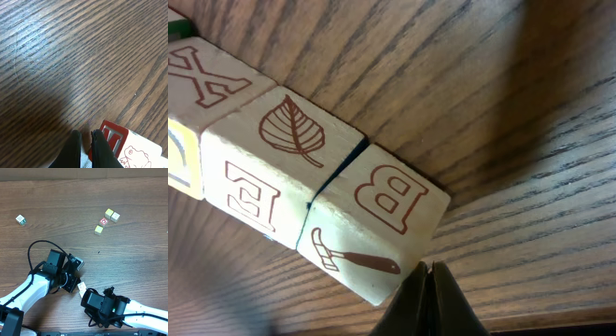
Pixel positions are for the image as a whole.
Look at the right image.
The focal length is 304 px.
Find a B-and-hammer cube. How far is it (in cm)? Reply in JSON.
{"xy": [380, 228], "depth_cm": 8.0}
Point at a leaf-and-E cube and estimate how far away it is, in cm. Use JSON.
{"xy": [271, 163], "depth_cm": 7.9}
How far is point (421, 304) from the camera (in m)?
0.068
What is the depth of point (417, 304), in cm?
6.6
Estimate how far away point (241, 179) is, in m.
0.083
